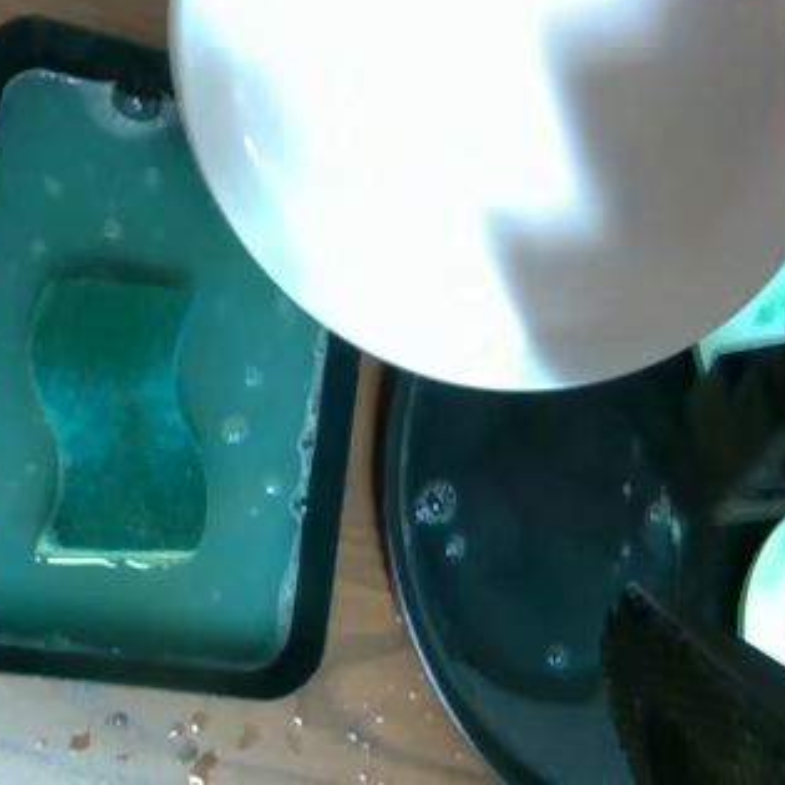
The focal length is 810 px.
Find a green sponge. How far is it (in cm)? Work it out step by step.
Position in the image: (115, 417)
Endpoints: (109, 281), (127, 554)
Size in pixels = √((127 - 109)² + (554 - 281)²) = 274 px
True size ≈ 11.7 cm
Depth = focal length · true size / size in pixels = 810 · 11.7 / 274 = 34.6 cm
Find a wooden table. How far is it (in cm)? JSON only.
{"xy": [237, 743], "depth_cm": 36.0}
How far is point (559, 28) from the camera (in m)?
0.208
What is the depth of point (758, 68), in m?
0.195
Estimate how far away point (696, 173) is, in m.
0.219
